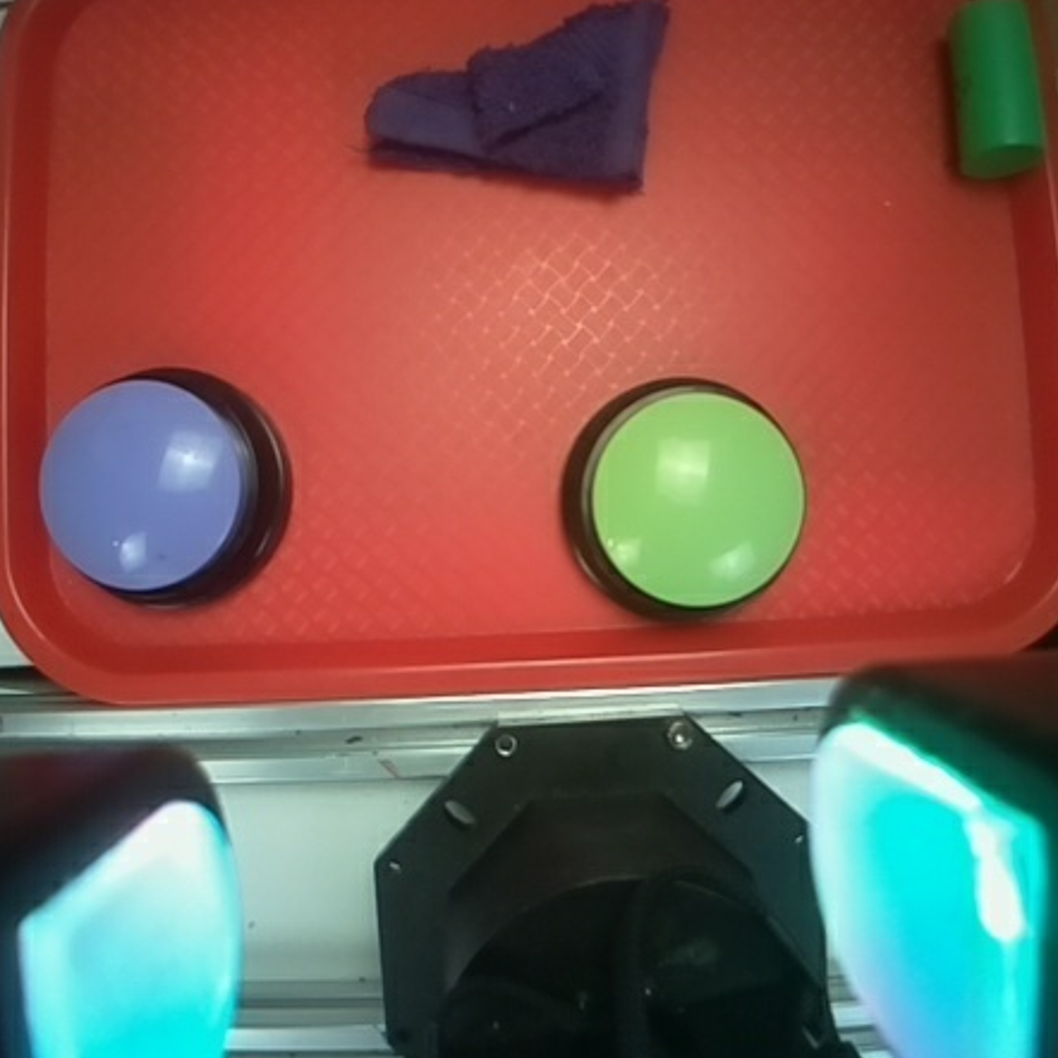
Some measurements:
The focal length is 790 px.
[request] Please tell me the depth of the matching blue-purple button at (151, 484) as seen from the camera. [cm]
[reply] ~26.2 cm.
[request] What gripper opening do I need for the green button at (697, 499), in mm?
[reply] ~72 mm.
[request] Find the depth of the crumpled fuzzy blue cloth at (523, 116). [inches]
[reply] ~11.1 in.
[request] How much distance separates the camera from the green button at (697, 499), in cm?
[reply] ~26.4 cm.
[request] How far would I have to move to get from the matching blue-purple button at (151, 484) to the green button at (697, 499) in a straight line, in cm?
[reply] ~18.3 cm.
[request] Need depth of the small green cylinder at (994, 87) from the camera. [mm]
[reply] ~283 mm.
